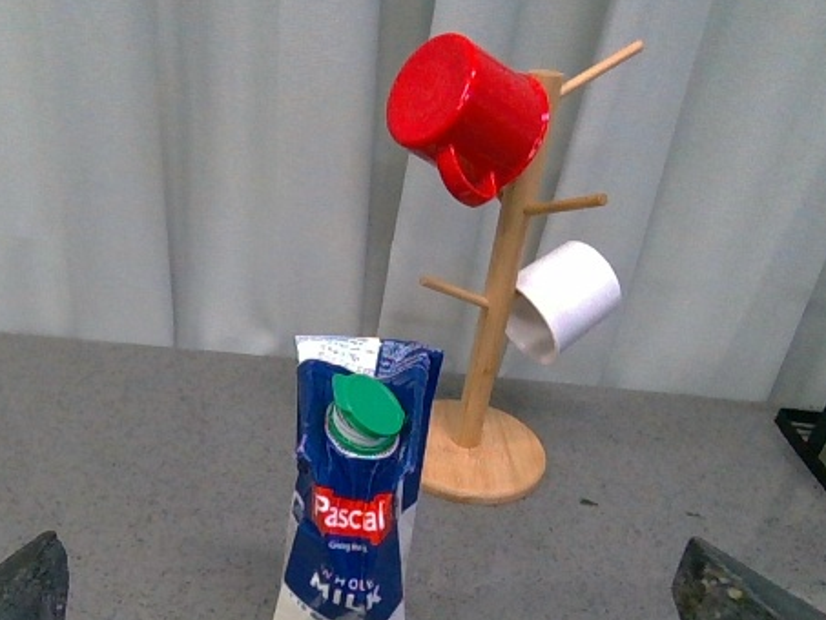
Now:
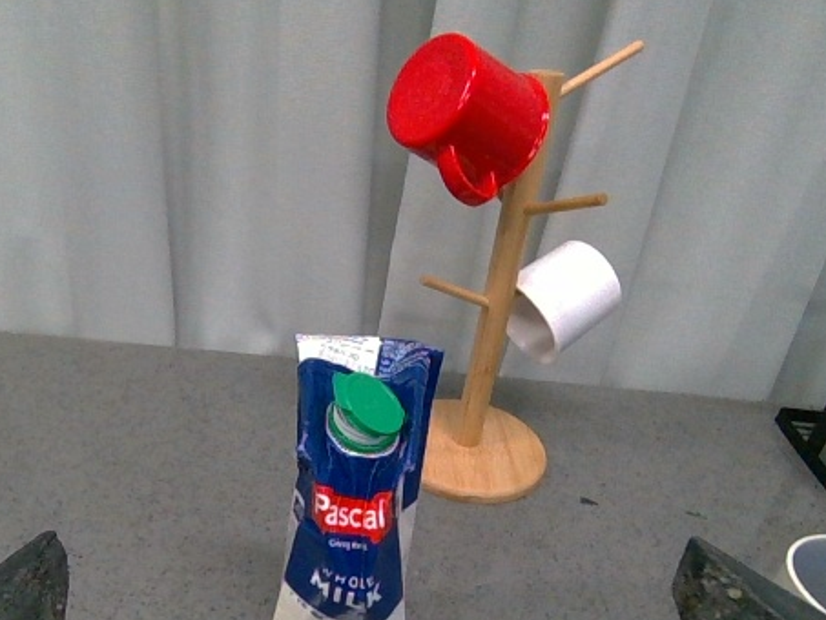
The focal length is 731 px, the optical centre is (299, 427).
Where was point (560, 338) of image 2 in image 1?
[560, 338]
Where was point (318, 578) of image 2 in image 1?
[317, 580]
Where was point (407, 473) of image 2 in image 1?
[407, 474]
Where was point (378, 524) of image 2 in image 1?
[378, 525]
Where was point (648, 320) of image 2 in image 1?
[647, 320]
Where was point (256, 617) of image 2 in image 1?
[255, 618]
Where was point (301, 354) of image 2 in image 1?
[301, 355]
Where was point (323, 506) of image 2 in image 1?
[323, 507]
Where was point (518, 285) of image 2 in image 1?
[518, 285]
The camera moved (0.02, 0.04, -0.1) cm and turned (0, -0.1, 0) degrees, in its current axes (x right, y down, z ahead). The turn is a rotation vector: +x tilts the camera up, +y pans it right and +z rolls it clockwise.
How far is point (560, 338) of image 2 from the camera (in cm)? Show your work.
Same point in image 1: (560, 338)
Lens distortion: small
Without the rotation = (560, 338) rotated by (0, 0.1, 0) degrees = (561, 338)
Parallax in x = 561 − 560 = 1 px, too small to triangulate
Estimated depth ≈ 52.3 cm
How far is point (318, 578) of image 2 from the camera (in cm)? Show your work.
Same point in image 1: (317, 580)
Lens distortion: small
Without the rotation = (317, 580) rotated by (0, 0.1, 0) degrees = (318, 580)
Parallax in y = 580 − 578 = 2 px, too small to triangulate
Estimated depth ≈ 31.0 cm
